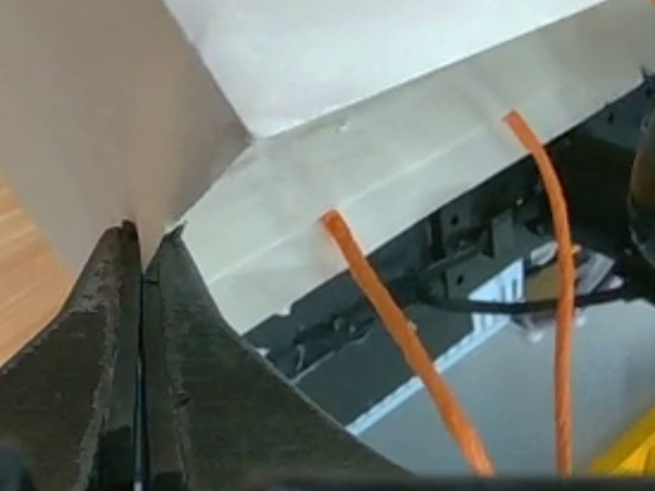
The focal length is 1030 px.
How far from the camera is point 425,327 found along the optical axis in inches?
24.08

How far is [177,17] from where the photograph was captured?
97 mm

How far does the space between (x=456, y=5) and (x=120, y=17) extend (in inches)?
1.41

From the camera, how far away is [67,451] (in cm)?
7.3

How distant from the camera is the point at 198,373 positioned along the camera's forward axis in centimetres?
9.3

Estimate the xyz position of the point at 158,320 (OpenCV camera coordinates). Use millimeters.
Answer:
(-18, 8, 107)

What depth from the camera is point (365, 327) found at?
57.5cm

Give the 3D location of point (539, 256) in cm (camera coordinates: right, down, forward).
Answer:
(12.7, 0.5, 67.1)

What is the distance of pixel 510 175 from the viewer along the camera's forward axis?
2.000ft

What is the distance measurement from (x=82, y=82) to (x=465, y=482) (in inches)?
3.58

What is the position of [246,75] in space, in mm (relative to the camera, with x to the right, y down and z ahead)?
(-8, -16, 99)

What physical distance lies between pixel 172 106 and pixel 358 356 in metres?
0.48

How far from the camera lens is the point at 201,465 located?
7.1cm

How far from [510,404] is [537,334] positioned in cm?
4.9

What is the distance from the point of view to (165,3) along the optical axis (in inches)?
3.79

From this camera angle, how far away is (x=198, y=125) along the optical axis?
0.341 ft
